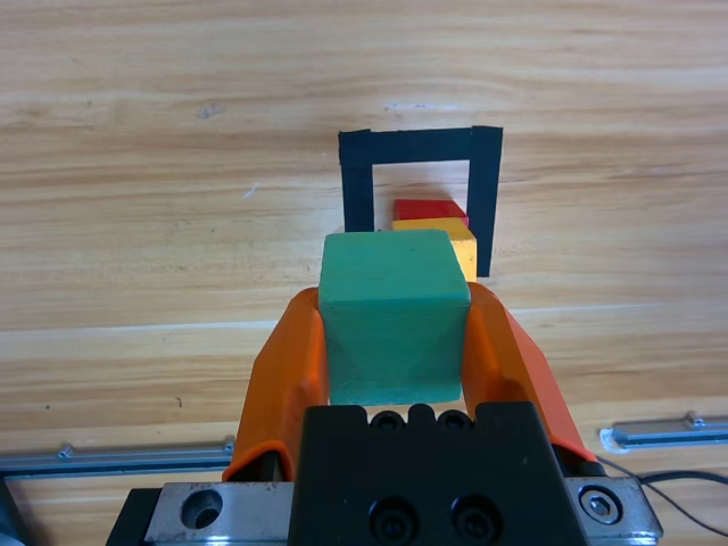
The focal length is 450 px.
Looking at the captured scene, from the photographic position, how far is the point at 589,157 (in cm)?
28.7

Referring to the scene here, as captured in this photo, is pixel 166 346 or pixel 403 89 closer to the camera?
pixel 403 89

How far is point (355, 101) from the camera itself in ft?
0.883

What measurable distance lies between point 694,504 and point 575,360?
227 millimetres

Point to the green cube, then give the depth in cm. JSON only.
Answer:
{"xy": [395, 317], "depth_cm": 12.4}

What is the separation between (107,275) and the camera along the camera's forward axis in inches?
12.15

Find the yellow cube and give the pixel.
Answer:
(456,240)

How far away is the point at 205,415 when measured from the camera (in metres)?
0.360

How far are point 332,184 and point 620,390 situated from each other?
0.943ft

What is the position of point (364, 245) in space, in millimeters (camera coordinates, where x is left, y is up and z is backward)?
(-1, 10, -140)

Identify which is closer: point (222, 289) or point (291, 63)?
point (291, 63)

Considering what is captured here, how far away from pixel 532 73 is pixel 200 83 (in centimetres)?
19.8

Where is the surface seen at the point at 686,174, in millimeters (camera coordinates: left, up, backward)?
(-215, 68, -294)

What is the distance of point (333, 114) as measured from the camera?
272 millimetres

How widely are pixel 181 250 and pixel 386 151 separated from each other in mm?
152

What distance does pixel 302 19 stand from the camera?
0.251 metres

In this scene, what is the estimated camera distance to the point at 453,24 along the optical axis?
254 mm

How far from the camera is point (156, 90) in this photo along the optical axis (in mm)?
263

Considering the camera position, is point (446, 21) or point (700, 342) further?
point (700, 342)
